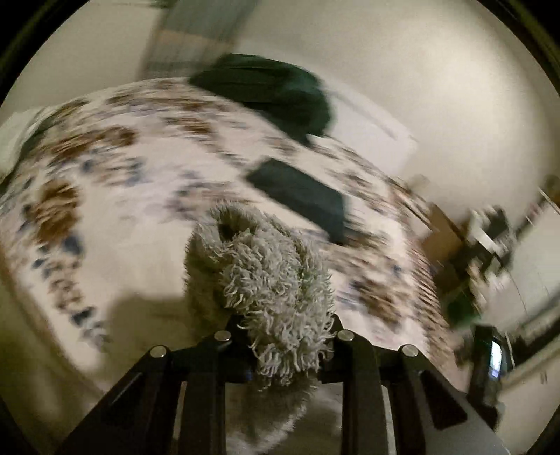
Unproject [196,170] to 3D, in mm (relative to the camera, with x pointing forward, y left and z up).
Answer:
(458, 202, 158)

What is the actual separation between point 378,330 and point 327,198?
0.400 metres

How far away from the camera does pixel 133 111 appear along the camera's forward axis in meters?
0.496

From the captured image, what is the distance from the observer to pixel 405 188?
1.684 meters

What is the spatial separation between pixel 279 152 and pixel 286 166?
144 millimetres

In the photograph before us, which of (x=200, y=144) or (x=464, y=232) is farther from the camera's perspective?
(x=464, y=232)

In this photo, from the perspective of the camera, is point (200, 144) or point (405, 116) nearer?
point (200, 144)

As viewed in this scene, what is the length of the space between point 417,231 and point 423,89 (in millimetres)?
1259

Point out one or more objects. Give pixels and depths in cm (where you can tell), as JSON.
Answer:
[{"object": "folded dark green garment", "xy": [301, 196], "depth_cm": 57.1}, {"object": "grey pants", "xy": [259, 277]}]

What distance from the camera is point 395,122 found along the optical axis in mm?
1417

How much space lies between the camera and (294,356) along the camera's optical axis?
6.9 centimetres

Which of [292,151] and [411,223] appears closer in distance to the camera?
[292,151]

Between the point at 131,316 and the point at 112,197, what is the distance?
0.750 feet

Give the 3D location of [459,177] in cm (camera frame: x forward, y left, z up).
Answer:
(151.4, -176.6, 59.7)

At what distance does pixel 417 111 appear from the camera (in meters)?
1.313

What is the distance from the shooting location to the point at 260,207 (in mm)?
478

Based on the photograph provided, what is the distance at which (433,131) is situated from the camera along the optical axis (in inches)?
53.70

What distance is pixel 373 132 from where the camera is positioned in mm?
1518
